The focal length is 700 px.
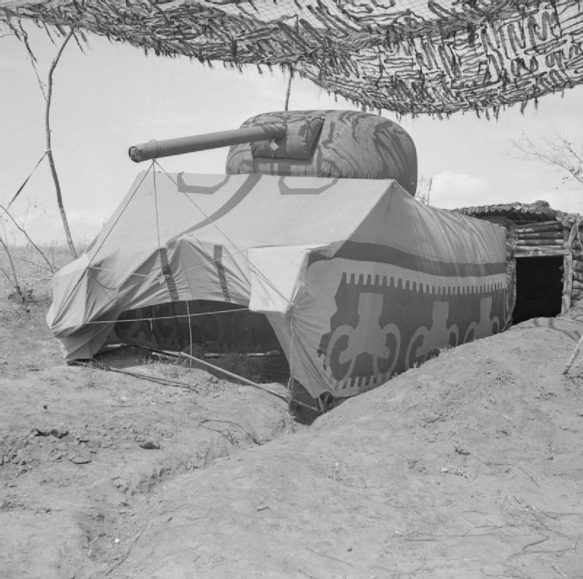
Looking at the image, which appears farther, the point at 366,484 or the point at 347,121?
the point at 347,121

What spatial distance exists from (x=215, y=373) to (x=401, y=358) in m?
2.39

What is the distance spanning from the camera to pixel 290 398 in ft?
25.1

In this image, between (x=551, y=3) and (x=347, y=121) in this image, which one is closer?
(x=551, y=3)

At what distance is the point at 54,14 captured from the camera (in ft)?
28.2

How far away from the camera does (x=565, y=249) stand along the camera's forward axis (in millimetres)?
13062

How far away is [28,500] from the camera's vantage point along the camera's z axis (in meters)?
5.07

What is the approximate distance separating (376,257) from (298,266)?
1.36 m

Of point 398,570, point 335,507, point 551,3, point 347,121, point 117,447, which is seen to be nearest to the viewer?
point 398,570

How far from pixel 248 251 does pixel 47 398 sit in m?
2.71

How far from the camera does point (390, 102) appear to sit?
437 inches

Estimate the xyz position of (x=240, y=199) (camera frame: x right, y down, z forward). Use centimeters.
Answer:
(-69, -123, 946)

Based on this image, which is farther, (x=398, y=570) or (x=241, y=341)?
(x=241, y=341)

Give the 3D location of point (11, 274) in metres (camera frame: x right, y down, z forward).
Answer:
(-6.54, -0.34, 16.27)

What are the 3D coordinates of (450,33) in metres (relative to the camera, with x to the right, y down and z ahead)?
(1.96, -3.16, 8.58)

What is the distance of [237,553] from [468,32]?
22.4 feet

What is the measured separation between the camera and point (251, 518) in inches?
174

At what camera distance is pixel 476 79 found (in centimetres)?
959

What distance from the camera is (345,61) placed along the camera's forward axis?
32.2ft

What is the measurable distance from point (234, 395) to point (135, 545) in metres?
3.69

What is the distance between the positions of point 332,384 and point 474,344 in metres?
2.10

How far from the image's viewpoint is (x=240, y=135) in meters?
9.07

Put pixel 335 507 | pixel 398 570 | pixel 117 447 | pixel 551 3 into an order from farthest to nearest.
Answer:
1. pixel 551 3
2. pixel 117 447
3. pixel 335 507
4. pixel 398 570
